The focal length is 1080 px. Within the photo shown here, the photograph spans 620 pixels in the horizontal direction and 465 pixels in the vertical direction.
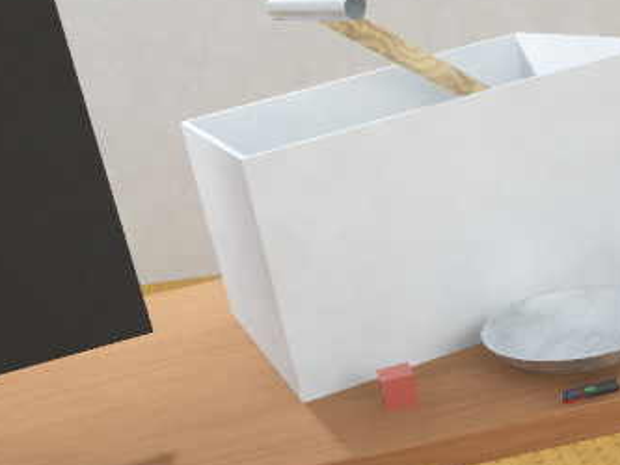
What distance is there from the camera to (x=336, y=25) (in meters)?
1.03

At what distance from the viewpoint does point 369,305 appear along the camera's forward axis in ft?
3.06

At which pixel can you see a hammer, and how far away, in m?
[369, 34], 1.054 m

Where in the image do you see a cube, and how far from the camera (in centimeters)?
(397, 387), 87.2 centimeters

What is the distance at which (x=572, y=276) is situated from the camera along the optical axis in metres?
0.98

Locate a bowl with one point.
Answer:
[578, 328]

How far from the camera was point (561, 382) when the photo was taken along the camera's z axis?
33.68 inches

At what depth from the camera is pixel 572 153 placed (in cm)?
95.7
